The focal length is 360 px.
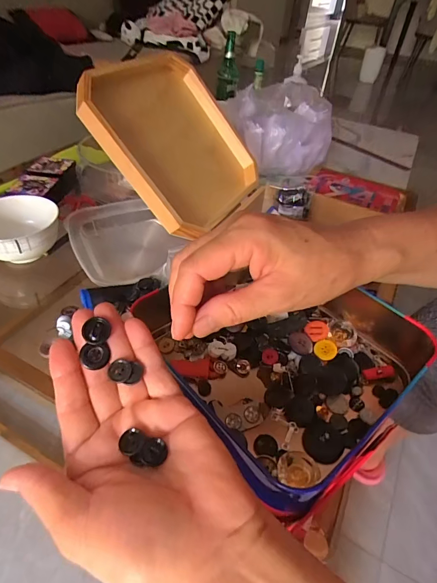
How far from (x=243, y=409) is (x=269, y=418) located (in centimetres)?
2.2

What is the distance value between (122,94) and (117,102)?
12mm

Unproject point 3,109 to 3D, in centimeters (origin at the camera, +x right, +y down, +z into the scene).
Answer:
(-65.3, -55.2, 108.9)

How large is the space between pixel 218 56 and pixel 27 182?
1.52 m

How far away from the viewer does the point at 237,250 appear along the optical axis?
0.666ft

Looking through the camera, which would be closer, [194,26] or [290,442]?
[290,442]

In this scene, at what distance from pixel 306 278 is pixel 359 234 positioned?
0.06 metres

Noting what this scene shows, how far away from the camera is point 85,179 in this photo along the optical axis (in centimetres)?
70.3

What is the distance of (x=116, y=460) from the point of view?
0.20m

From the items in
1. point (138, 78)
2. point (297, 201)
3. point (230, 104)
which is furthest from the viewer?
point (230, 104)

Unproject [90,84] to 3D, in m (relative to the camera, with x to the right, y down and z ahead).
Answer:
(-0.154, -0.249, 0.431)

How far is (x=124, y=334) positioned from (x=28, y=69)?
1.22m

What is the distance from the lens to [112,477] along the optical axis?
0.18 meters

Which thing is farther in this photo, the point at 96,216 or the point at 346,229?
the point at 96,216

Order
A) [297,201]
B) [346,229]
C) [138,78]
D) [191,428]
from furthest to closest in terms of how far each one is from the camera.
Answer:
[297,201], [138,78], [346,229], [191,428]

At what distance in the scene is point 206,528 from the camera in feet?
0.52

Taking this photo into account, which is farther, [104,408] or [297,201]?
[297,201]

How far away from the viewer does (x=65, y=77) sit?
111.0 centimetres

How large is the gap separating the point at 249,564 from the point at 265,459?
0.322 feet

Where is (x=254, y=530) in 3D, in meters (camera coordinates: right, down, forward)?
(0.017, 0.109, 0.163)

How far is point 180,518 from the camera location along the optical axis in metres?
0.16

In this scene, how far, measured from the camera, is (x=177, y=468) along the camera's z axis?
18.6 cm

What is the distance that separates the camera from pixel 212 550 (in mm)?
154
